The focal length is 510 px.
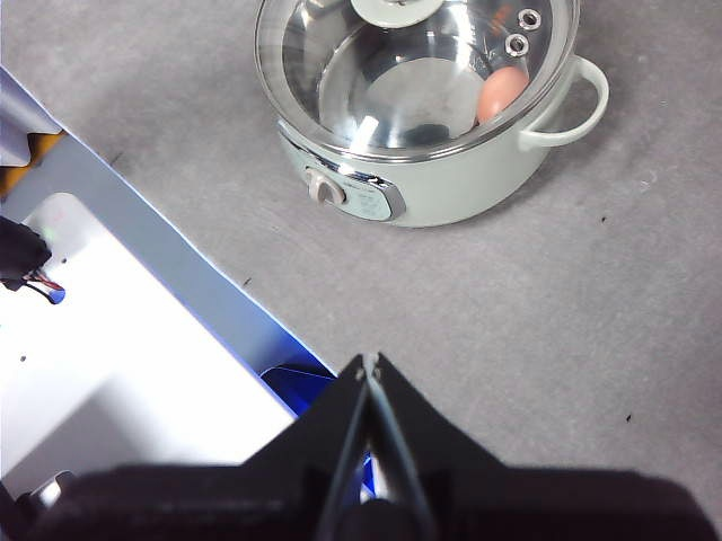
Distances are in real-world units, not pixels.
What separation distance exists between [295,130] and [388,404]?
1.008 ft

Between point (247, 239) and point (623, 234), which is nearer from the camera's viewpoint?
point (623, 234)

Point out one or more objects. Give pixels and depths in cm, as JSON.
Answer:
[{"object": "pot", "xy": [440, 182], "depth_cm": 37.1}]

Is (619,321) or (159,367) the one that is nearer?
(619,321)

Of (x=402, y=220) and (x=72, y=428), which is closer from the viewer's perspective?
(x=402, y=220)

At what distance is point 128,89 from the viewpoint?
1.953 ft

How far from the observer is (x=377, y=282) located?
0.470 meters

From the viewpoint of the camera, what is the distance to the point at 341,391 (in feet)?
0.345

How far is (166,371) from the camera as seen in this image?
1.577ft

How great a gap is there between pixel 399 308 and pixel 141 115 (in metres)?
0.375

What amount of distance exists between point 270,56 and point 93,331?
31.9cm

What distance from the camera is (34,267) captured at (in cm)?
52.3

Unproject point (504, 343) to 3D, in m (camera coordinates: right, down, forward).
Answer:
(0.114, 0.063, 0.432)

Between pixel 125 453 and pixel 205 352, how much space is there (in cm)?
11.3

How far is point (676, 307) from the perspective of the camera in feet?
1.358

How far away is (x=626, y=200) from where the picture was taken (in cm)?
44.8

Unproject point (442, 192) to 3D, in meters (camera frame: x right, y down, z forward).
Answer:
(0.055, -0.058, 0.386)

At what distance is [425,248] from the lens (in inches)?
18.53
